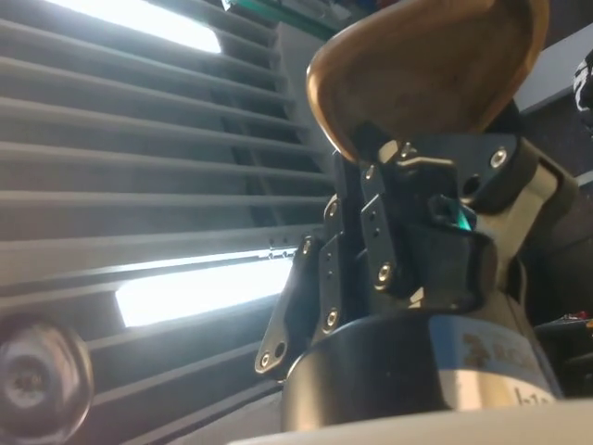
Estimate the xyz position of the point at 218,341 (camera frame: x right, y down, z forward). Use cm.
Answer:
(-34.6, 46.9, 242.0)

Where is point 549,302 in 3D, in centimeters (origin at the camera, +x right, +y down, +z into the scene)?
(208.8, 58.5, 471.9)

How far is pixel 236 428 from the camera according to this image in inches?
84.57

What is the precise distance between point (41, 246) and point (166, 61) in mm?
1540

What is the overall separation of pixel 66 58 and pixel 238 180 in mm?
1000

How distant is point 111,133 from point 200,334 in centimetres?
95.6

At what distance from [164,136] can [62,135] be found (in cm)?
49.8

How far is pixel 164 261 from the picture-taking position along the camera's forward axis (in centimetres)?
214.8

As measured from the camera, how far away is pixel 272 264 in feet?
8.872

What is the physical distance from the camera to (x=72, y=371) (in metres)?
1.581

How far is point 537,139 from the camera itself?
4738mm

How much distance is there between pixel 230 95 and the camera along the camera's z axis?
3288 mm

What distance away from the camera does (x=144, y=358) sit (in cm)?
211.4

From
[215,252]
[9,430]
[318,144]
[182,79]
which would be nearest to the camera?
[9,430]

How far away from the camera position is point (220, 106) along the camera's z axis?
3.053 metres

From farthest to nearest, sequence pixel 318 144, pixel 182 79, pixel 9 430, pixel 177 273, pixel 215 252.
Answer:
pixel 318 144 → pixel 182 79 → pixel 215 252 → pixel 177 273 → pixel 9 430

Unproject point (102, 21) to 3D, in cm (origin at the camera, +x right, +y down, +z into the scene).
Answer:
(-92.9, -99.6, 268.8)

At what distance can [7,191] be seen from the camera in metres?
1.880

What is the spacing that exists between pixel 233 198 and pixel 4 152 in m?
1.095

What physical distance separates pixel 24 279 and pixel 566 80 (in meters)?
4.377

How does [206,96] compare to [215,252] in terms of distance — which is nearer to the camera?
[215,252]

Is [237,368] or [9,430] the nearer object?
[9,430]

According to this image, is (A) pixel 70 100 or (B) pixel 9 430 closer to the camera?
(B) pixel 9 430
